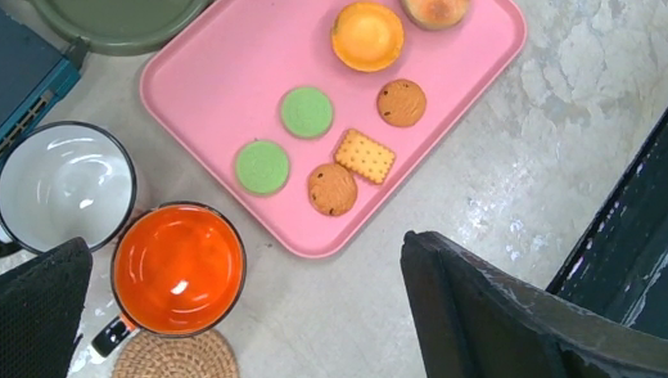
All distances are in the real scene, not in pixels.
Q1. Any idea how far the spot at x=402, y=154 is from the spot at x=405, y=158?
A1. 0.4 cm.

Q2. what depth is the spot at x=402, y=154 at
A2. 48.4 cm.

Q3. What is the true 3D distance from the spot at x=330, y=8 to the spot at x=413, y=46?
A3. 8.2 cm.

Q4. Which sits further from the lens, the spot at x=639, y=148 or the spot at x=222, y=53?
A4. The spot at x=639, y=148.

